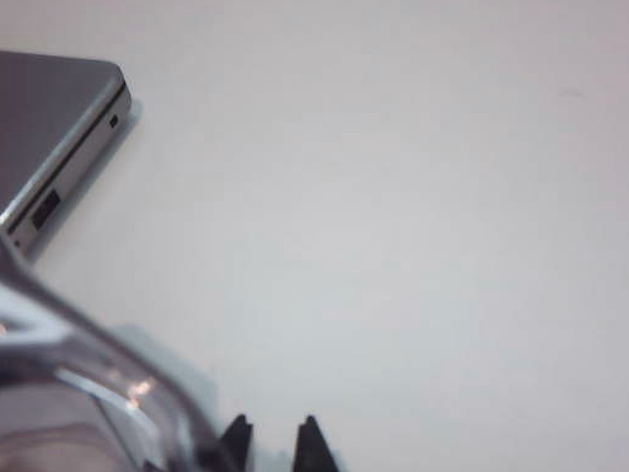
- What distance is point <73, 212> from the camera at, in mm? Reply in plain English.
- Point <73, 212> appears at a camera distance of 194 millimeters.
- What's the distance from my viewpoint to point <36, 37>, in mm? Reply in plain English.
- Point <36, 37> lies at roughly 271 millimeters from the camera.
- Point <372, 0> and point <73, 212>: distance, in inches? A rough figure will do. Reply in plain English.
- Going straight from point <372, 0> to point <73, 212> covers 7 inches.
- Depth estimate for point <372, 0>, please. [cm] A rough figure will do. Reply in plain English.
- Point <372, 0> lies at roughly 27 centimeters from the camera.
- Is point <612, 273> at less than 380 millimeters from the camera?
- yes
